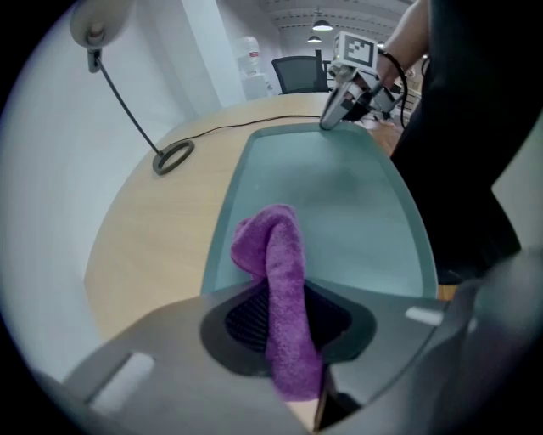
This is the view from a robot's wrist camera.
The tray near (339, 203) is how far from the camera? -> 14.8 centimetres
Is the cloth near (276, 255) nearer to the point the photo was taken from than pixel (265, 125)? (yes/no) -> yes
How long would a straight line from the cloth near (276, 255) to the tray near (339, 203) be? -> 10.2 centimetres
Let me know the depth of pixel (249, 130). -> 29.1 centimetres
Compare the depth of pixel (300, 128) and pixel (314, 250). Which is farther? -> pixel (300, 128)
